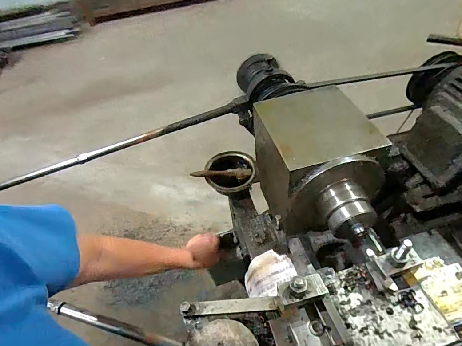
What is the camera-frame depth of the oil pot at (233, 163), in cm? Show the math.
Edges: (204, 168), (256, 168)
Physical size parallel to the image plane ≈ 13.4 cm
Size in the image = 256 - 204 = 52 px
Focal length ≈ 300 px
Depth = focal length · physical size / size in the image = 300 · 13.4 / 52 = 77.3 cm
